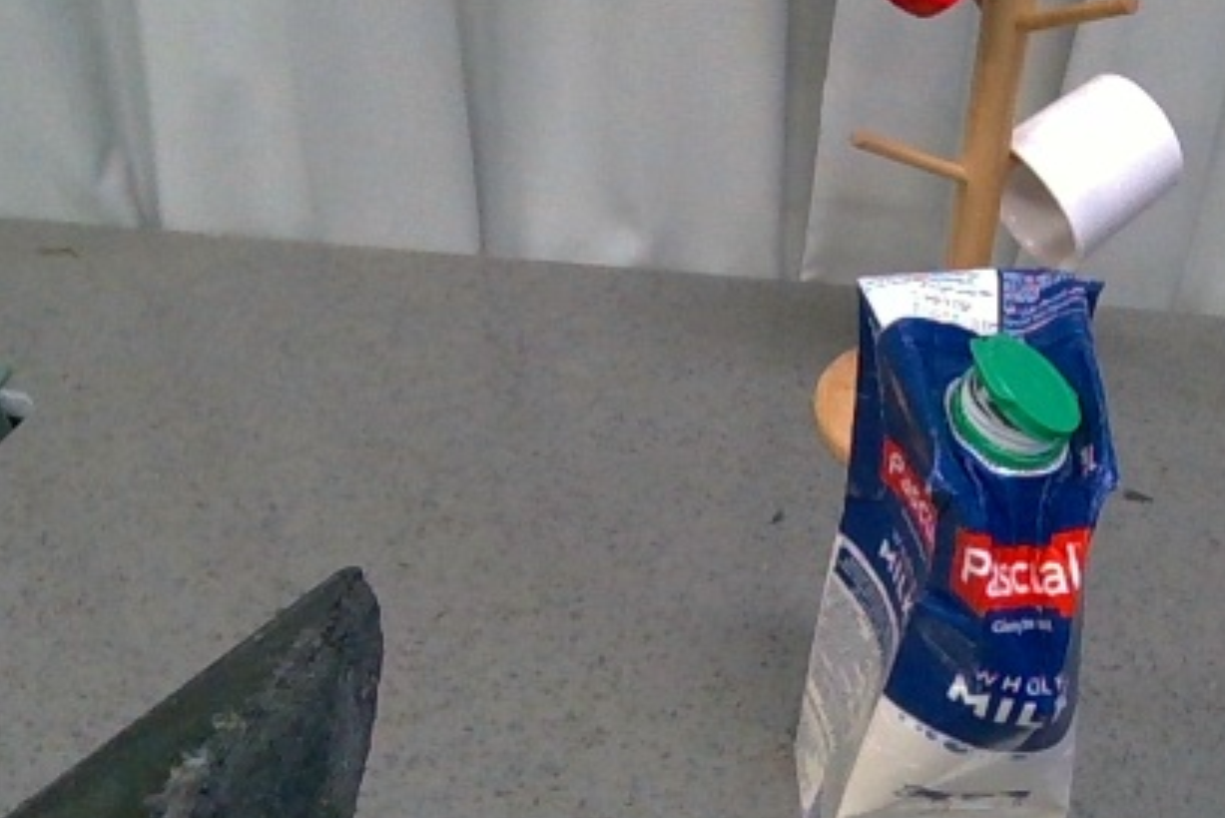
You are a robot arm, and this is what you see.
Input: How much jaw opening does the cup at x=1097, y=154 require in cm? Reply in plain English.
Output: Something like 8.5 cm.
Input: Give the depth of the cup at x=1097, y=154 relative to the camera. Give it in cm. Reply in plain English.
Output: Maybe 52.2 cm.
